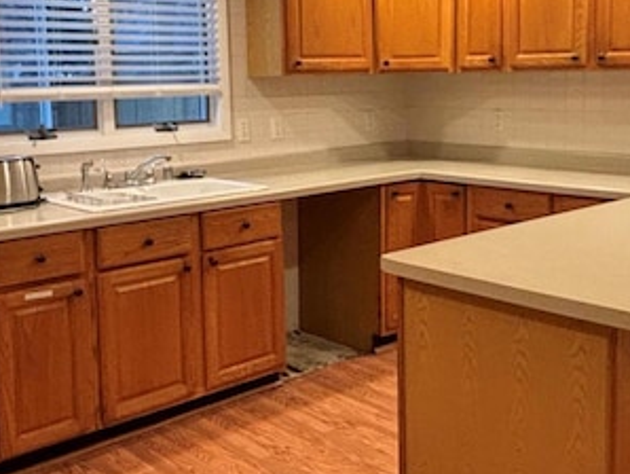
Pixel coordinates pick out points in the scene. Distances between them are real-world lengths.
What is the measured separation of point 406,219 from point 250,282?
3.09ft

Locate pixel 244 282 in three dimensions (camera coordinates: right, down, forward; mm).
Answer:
(-297, 185, 3572)

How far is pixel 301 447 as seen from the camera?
319cm

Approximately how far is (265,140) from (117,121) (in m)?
0.81

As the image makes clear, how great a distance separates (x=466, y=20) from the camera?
414 cm

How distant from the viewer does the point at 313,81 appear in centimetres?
441

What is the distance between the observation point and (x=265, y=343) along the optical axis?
3700mm

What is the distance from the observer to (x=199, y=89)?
3.99 meters

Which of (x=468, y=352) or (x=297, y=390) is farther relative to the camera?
(x=297, y=390)

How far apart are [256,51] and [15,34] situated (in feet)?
3.80

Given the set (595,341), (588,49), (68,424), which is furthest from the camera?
(588,49)

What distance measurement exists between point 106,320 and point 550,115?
243 cm

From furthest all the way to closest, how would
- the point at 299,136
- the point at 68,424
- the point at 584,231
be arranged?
the point at 299,136, the point at 68,424, the point at 584,231

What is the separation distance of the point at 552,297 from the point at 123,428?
6.67 feet

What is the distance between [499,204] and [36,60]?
2.12 m

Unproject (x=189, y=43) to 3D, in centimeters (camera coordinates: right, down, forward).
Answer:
(-60, -92, 395)

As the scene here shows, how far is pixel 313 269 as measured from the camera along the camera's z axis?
175 inches

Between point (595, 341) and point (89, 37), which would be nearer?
point (595, 341)

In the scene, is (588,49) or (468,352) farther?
(588,49)

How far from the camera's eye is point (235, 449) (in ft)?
10.5

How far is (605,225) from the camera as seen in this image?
265cm

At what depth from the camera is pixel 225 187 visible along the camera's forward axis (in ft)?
12.1

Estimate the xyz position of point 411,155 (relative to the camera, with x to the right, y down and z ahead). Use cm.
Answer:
(56, -48, 490)
